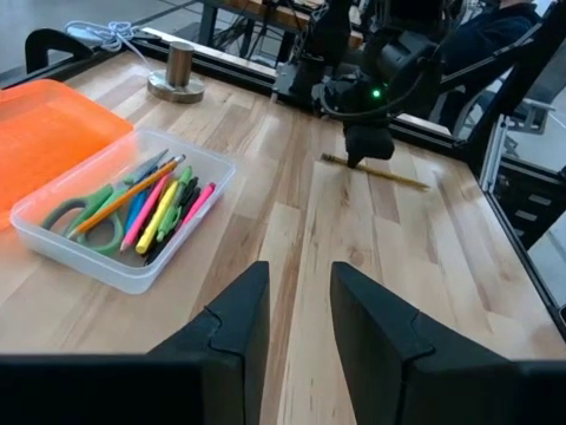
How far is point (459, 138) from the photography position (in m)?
0.813

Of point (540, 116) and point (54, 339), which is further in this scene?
point (540, 116)

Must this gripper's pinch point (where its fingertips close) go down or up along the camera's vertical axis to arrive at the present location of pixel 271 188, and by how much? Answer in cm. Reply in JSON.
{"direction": "up", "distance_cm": 5.2}

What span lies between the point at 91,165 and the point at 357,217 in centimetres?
32.8

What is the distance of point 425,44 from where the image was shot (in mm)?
438

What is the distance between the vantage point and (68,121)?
0.470 metres

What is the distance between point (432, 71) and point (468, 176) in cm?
36.9

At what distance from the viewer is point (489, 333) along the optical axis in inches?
16.15

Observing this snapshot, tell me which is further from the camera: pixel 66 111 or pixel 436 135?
pixel 436 135

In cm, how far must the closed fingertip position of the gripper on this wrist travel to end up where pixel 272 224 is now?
33.9

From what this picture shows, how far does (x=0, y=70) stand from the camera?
2234 mm

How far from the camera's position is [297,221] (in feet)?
1.538

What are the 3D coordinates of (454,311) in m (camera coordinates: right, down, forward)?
(0.188, 0.108, 0.423)

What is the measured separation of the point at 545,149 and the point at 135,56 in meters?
3.397

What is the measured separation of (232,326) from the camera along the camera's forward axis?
2.67 inches

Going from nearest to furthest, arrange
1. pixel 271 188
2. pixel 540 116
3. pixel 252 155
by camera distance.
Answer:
pixel 271 188 < pixel 252 155 < pixel 540 116

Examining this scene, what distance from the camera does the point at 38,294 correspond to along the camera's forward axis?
292mm

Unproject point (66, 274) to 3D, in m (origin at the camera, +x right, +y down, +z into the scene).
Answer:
(-0.183, 0.052, 0.314)

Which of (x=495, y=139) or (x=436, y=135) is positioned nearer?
(x=495, y=139)

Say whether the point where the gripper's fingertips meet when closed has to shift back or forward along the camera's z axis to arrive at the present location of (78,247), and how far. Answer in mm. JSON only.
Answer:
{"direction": "forward", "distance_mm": 191}

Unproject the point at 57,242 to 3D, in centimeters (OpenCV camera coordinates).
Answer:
(-18.1, 2.4, 29.8)

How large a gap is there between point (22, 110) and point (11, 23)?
327.3 centimetres

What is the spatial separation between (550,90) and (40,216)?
4026 millimetres

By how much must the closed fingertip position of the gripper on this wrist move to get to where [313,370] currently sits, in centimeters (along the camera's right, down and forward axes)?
(1.8, 10.9, 20.4)

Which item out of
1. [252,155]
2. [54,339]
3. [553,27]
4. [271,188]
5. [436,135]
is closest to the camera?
[54,339]

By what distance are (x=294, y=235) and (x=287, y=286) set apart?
81mm

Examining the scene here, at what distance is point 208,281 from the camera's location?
0.354 m
